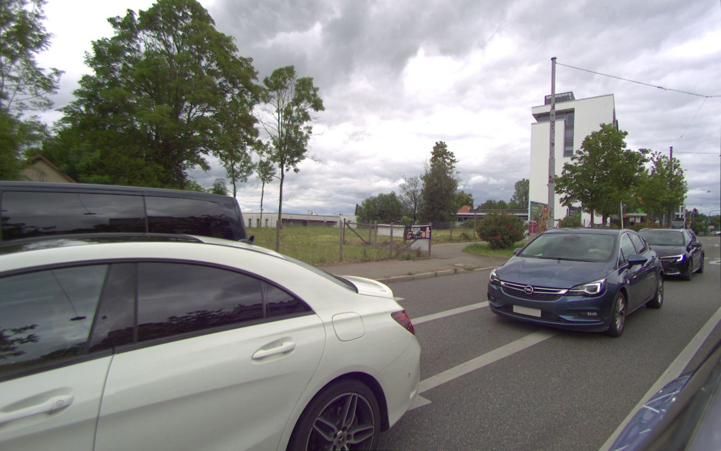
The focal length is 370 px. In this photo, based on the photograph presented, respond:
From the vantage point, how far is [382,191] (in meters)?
56.5

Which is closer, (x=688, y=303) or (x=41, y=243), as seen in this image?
(x=41, y=243)

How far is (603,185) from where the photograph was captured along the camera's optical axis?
25.6m

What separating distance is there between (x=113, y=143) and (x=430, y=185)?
45836mm

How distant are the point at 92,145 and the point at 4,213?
21226mm

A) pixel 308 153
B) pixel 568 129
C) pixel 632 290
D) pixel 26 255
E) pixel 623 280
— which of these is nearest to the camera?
pixel 26 255

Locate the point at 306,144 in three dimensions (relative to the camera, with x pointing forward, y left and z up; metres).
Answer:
(32.23, 4.23, 6.42)

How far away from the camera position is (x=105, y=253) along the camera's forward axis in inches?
61.7

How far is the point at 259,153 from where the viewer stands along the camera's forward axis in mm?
40839

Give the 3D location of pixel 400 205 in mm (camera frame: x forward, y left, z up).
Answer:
(58233, -6954, 2330)

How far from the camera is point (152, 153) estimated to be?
23.7 meters

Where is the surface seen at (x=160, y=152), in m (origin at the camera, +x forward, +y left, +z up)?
(24.35, 12.72, 4.31)

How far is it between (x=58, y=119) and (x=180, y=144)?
7.15 meters

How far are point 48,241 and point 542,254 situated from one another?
6.19m

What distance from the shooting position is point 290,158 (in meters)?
31.6

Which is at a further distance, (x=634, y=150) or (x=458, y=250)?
(x=634, y=150)

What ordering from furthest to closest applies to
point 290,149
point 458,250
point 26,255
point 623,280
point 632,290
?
1. point 290,149
2. point 458,250
3. point 632,290
4. point 623,280
5. point 26,255

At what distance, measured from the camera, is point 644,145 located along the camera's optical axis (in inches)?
1013

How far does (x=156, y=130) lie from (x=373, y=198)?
37.0 metres

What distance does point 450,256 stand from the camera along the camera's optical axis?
15.7 metres

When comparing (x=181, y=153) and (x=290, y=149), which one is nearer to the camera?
(x=181, y=153)

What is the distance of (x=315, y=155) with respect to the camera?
3435 cm

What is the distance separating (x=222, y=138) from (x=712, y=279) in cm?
2336
